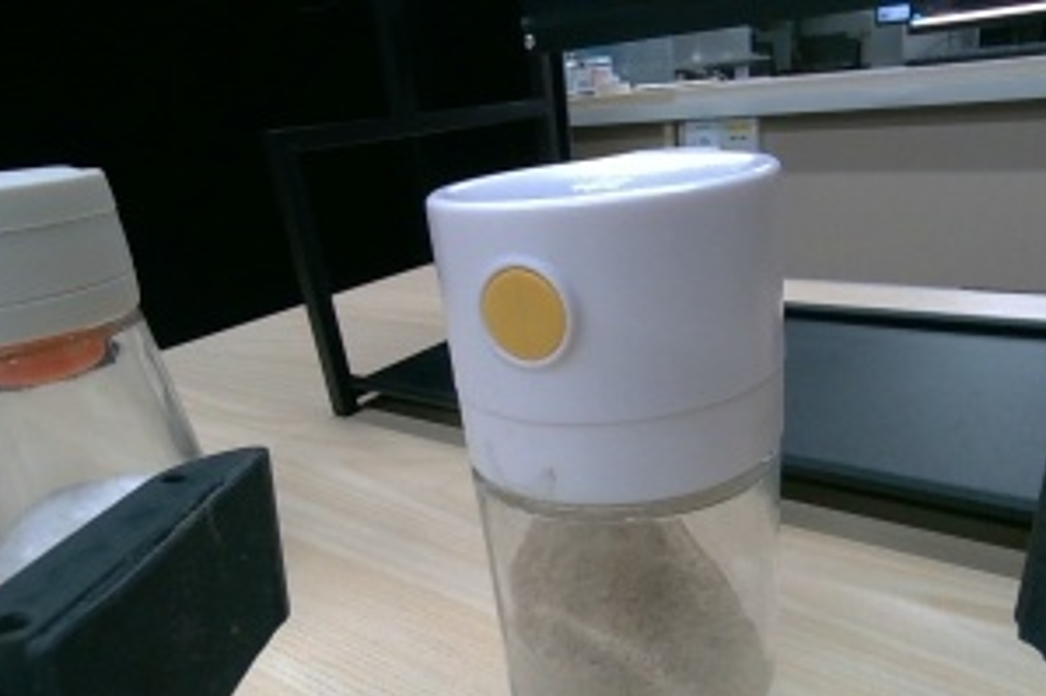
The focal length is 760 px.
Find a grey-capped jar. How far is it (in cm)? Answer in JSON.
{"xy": [22, 351], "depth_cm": 18.1}
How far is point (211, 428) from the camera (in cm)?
37.8
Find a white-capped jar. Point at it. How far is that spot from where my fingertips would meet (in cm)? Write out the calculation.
Where the fingertips would meet: at (636, 464), depth ≈ 11.2 cm
White-capped jar: at (624, 473), depth ≈ 11.6 cm
Forward = object depth − fingertip depth = 11.6 − 11.2 = 0.4 cm
Right of the fingertips ≈ -0.2 cm
Down from the fingertips ≈ 0.2 cm
Straight-line distance = √(forward² + right² + down²) = √(0.4² + (-0.2)² + 0.2²) = 0.5 cm
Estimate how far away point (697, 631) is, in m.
0.133
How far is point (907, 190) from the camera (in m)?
1.432
